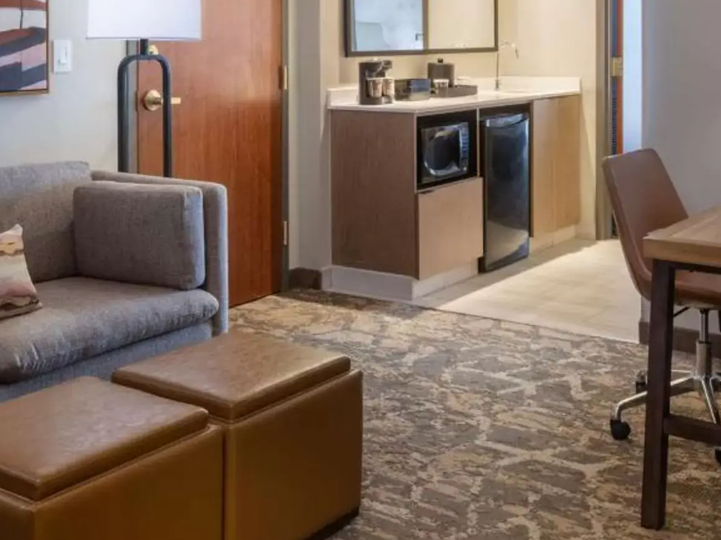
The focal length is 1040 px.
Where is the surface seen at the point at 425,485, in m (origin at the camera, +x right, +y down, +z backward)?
(0.19, 0.59, -2.99)

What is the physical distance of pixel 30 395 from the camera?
8.41ft

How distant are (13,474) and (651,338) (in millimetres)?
1467

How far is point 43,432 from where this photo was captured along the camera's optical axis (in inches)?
88.1

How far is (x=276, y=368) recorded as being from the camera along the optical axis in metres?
2.61

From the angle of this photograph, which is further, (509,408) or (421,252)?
(421,252)

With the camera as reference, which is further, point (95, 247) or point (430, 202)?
point (430, 202)

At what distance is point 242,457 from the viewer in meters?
2.40

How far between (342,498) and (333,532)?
3.4 inches

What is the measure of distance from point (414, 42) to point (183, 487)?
3822 millimetres

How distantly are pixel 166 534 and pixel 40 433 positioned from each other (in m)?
0.32

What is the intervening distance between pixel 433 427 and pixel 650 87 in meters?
1.64

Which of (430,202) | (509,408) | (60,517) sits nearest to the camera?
(60,517)

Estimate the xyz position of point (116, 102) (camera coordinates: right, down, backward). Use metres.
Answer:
(-1.01, -0.71, -4.44)

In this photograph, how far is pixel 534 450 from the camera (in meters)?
3.20

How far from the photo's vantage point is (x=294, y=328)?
4.63 m

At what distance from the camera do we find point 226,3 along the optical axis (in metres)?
4.77

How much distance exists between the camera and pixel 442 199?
511 cm

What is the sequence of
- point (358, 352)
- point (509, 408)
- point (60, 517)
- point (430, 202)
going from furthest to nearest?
1. point (430, 202)
2. point (358, 352)
3. point (509, 408)
4. point (60, 517)

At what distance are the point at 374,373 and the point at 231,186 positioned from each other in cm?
141

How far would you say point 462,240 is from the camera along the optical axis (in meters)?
5.31

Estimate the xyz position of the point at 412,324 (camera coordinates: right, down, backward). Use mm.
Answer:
(236, 231, -4647)

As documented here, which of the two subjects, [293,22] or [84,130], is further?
[293,22]
